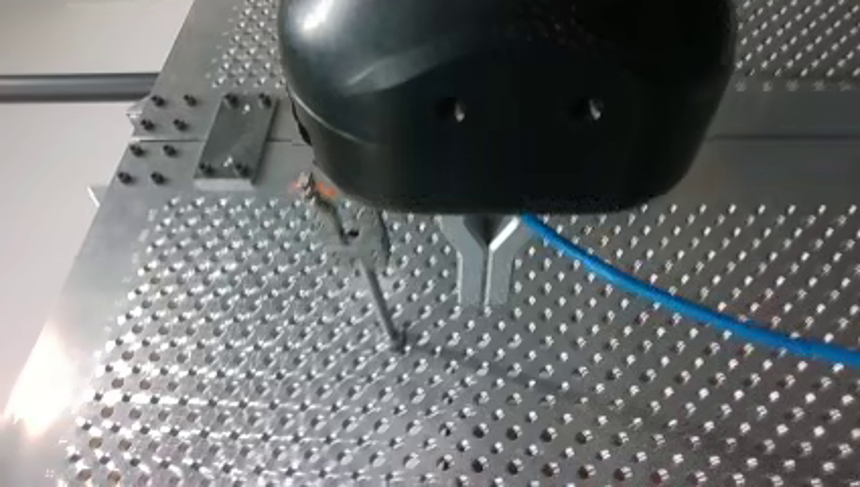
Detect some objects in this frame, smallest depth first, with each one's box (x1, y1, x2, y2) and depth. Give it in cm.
1. grey metal tool: [298, 172, 406, 351], 30.8 cm
2. metal bracket plate: [195, 93, 278, 191], 50.9 cm
3. grey metal pipe: [0, 73, 158, 103], 62.9 cm

